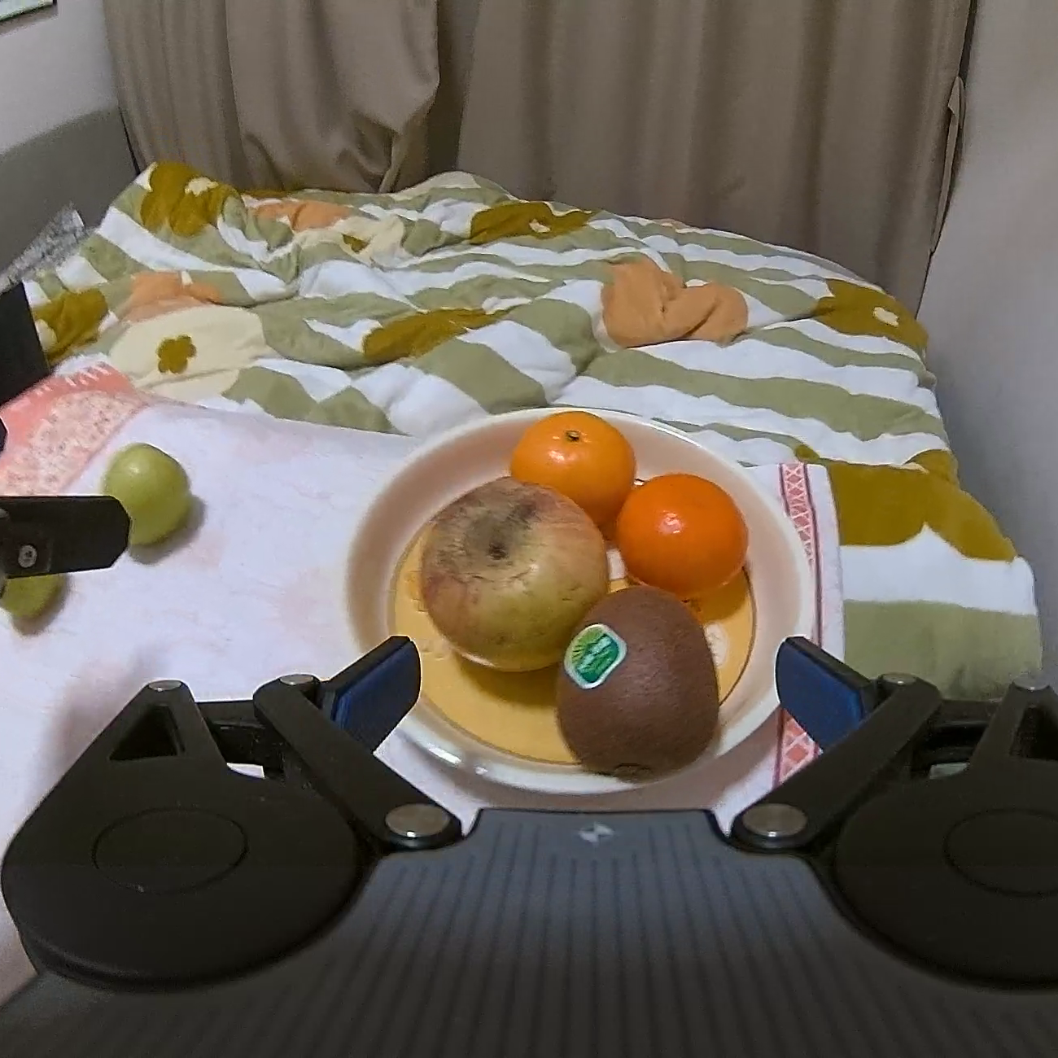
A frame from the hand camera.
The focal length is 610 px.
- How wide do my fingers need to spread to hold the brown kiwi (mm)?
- 50 millimetres
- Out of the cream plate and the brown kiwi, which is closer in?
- The brown kiwi
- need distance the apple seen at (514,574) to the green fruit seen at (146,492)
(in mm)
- 210 millimetres
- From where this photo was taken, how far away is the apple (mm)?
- 204 millimetres
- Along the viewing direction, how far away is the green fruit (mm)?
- 252 millimetres
